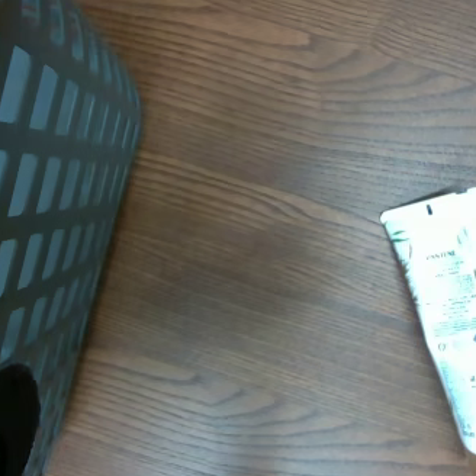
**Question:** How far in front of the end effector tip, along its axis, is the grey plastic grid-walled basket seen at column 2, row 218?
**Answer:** 9.2 centimetres

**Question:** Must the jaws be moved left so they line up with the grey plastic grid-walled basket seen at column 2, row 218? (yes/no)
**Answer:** Yes

